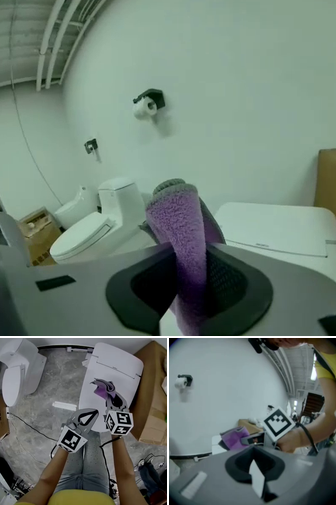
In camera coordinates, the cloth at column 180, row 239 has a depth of 8.1 cm.
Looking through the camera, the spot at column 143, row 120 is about 75.3 cm away.
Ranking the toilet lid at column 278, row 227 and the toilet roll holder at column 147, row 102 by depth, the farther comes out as the toilet roll holder.
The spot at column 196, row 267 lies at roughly 7.2 cm from the camera.
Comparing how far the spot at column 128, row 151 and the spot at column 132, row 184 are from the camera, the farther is the spot at column 128, row 151.
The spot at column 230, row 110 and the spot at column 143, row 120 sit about 48.8 cm from each other.
